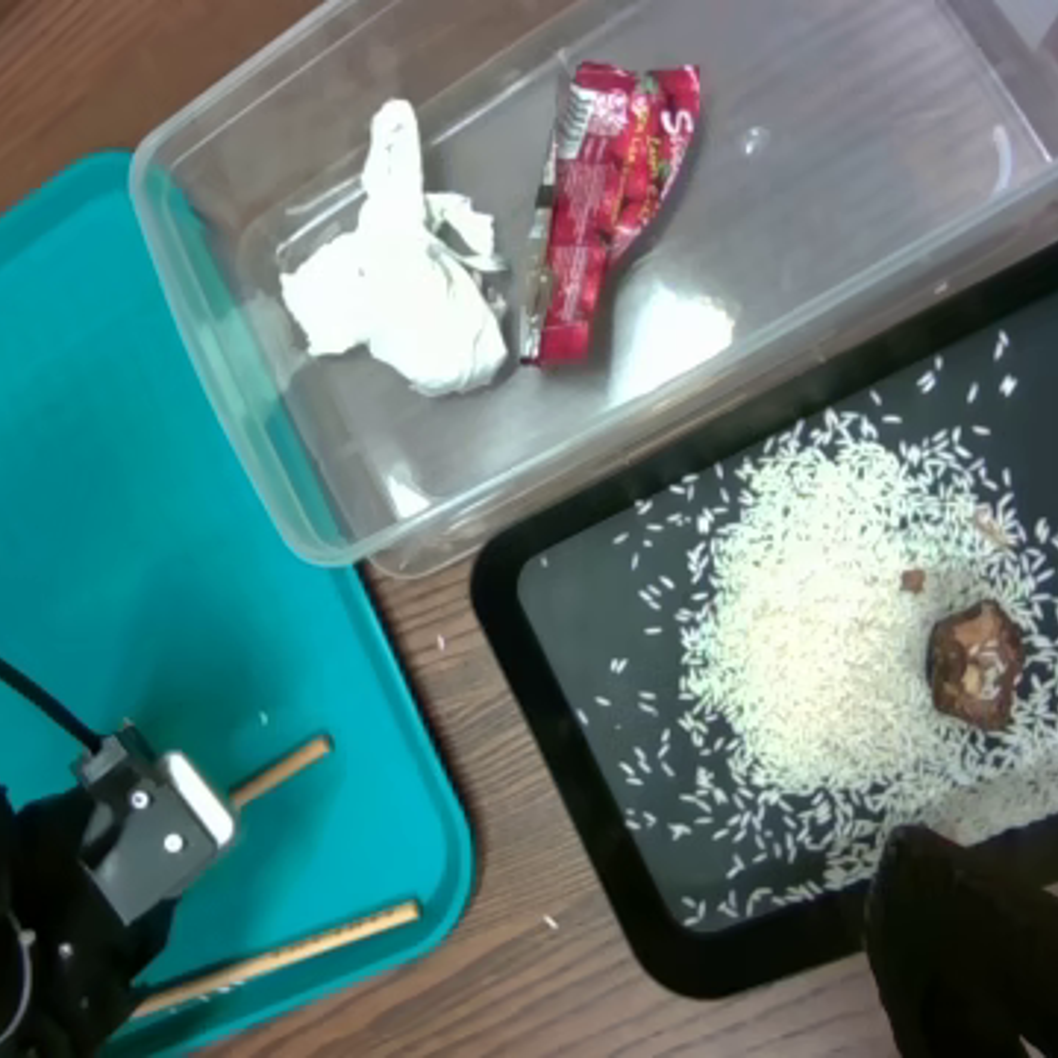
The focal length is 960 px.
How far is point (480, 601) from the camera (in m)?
0.41
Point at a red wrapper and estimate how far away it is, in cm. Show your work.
Location: (630, 113)
Edge pixels: (539, 195), (646, 226)
Size in the image = sqrt((646 - 539)**2 + (226 - 195)**2) = 111 px
Actual size ~ 4.4 cm
Depth = focal length * actual size / size in the image = 960 * 4.4 / 111 = 38.1 cm
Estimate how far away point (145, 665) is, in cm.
46.4
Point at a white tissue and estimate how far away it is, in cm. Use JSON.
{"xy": [380, 292], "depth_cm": 39.3}
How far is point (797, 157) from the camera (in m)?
0.38
